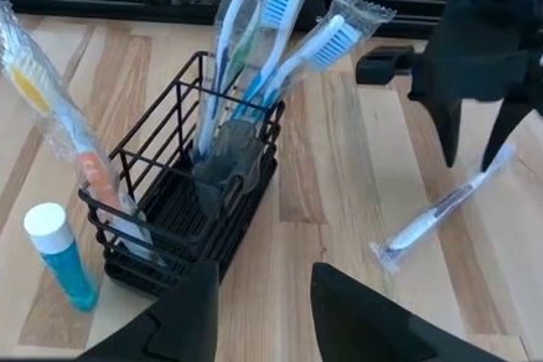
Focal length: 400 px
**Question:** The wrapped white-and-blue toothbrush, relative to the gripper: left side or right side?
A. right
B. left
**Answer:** A

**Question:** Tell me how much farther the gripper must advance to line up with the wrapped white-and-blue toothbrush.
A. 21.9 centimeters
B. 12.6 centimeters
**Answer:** A

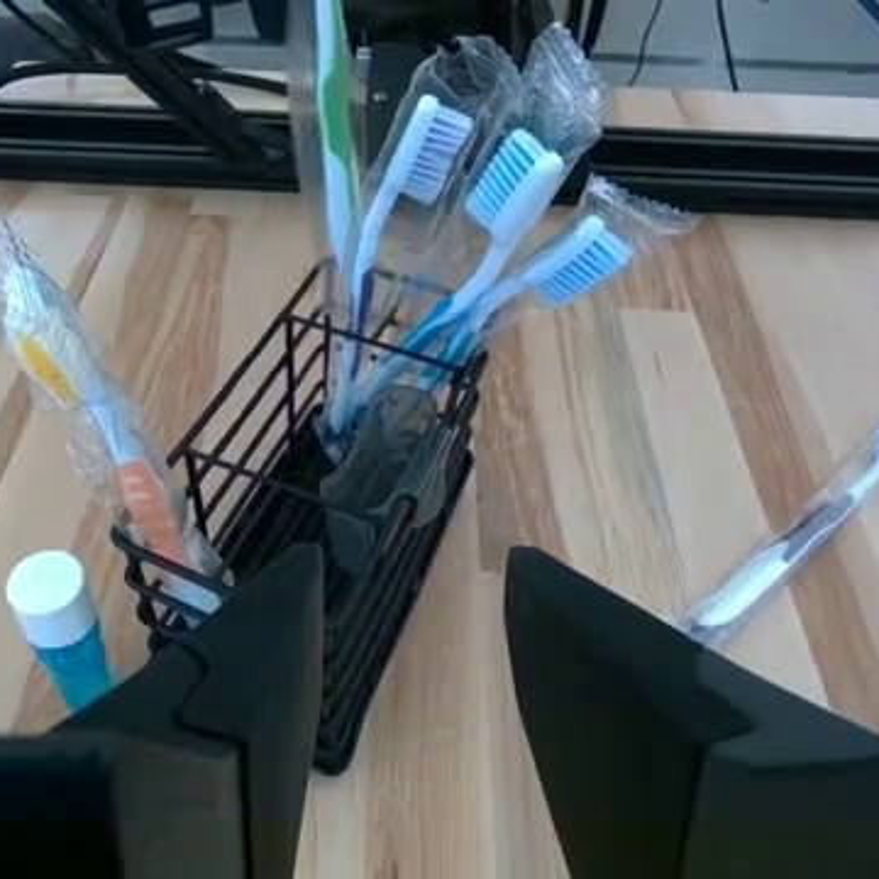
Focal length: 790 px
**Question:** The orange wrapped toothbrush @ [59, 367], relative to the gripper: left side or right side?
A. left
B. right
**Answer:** A

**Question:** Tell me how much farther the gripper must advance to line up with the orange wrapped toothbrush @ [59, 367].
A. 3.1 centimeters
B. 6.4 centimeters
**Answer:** B

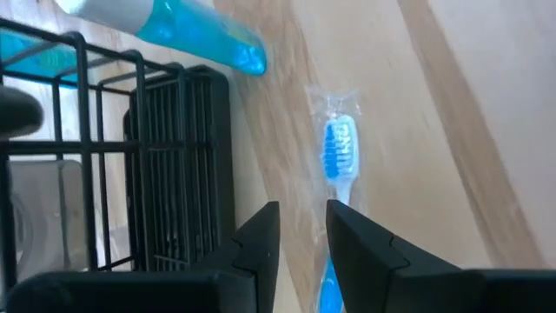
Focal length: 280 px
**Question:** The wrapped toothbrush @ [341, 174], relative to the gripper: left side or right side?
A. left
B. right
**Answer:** B

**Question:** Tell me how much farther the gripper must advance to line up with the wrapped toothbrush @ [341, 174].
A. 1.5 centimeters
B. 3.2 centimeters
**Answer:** B

